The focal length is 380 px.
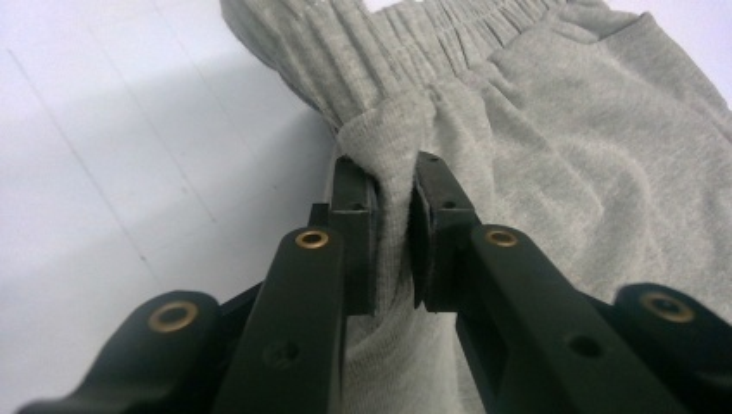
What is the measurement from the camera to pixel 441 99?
19.9cm

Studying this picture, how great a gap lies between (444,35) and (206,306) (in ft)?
0.65

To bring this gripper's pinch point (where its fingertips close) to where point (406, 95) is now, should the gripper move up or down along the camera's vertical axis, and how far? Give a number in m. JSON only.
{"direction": "up", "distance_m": 0.027}

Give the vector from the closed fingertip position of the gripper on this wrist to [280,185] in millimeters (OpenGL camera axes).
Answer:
(-44, 6, -64)

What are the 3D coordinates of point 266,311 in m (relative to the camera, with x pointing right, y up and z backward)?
(-0.016, -0.017, -0.060)

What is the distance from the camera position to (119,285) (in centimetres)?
14.3

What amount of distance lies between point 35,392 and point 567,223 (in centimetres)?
23.7

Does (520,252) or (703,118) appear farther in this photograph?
(703,118)

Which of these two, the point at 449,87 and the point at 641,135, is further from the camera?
the point at 641,135

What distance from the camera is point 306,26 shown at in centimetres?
10.2

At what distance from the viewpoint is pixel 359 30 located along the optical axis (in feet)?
0.34

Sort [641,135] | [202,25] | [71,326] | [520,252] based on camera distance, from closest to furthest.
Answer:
[520,252] < [71,326] < [202,25] < [641,135]

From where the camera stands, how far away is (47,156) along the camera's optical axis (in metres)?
0.15

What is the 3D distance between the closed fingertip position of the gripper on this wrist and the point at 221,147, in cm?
9.5

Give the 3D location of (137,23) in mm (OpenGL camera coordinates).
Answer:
(-106, 85, -172)

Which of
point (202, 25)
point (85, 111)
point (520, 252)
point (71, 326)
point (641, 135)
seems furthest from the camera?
point (641, 135)

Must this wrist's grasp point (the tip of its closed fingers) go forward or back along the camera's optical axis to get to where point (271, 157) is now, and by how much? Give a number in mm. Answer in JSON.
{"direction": "forward", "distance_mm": 67}

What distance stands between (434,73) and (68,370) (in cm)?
20.7

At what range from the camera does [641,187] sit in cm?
21.7

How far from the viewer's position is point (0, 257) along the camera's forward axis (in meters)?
0.14

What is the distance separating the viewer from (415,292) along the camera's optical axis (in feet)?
0.32

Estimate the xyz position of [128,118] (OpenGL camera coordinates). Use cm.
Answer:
(-10.2, 3.9, -16.0)

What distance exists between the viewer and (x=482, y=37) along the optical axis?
8.52 inches

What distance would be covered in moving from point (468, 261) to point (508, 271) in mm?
12

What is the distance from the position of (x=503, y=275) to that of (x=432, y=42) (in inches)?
6.92

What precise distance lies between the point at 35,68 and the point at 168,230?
0.09 m
